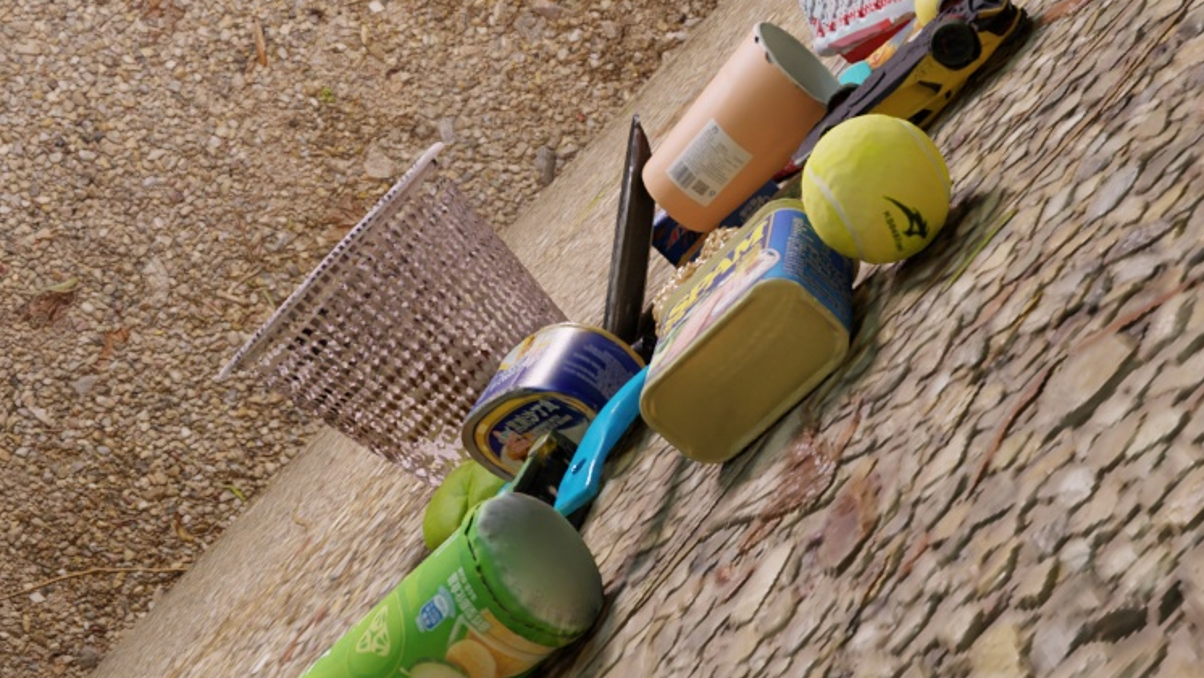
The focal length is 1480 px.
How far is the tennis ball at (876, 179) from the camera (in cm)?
64.8
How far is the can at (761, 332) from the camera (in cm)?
66.3
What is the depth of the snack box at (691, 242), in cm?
102.2
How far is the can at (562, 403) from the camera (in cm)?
85.7
